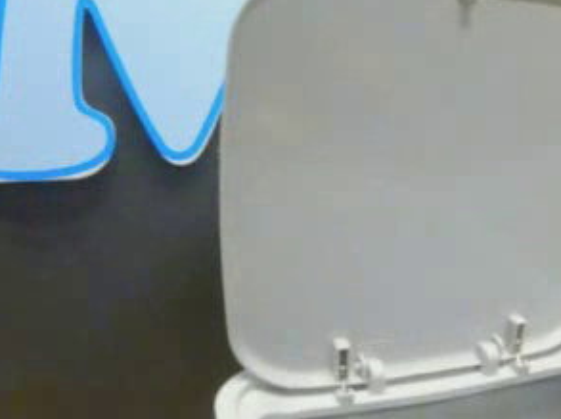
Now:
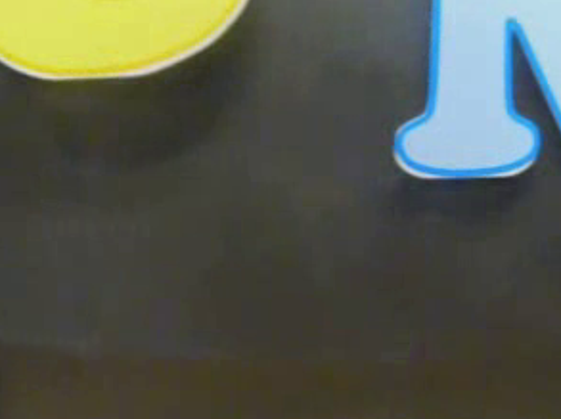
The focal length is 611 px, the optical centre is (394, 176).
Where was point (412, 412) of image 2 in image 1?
out of view
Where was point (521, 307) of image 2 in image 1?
[115, 329]
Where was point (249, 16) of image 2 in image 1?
out of view
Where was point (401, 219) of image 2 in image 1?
out of view
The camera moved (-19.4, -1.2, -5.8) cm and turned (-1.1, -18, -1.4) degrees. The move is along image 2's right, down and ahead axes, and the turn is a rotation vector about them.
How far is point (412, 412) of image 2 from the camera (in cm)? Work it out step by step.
In image 1: out of view, so can't triangulate
Depth by eye ≈ 55.1 cm
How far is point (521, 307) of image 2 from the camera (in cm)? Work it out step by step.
In image 1: (115, 329)
Lens distortion: too large to triangulate
Depth by eye ≈ 53.9 cm
